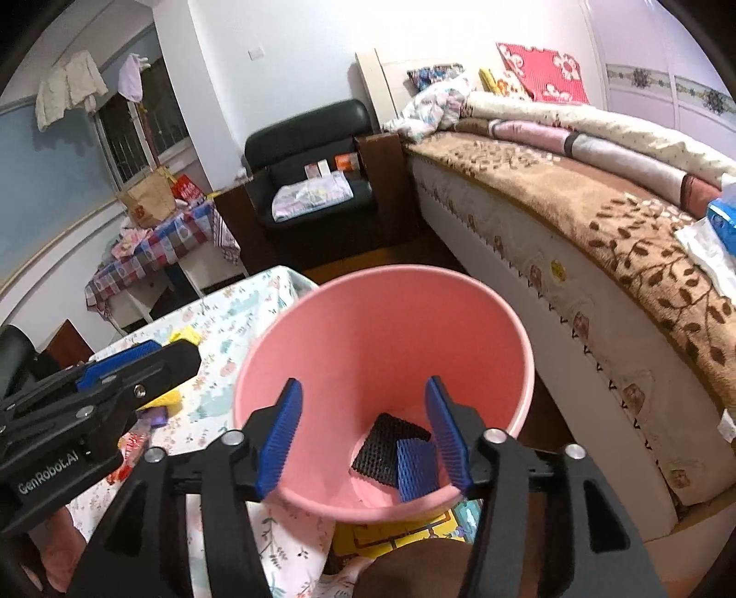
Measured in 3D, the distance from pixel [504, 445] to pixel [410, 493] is 27.6cm.
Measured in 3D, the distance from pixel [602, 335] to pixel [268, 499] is 46.1cm.
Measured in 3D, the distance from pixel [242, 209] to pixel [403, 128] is 82.4cm.
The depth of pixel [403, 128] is 107.5cm.
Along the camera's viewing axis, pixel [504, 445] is 6.8cm out.
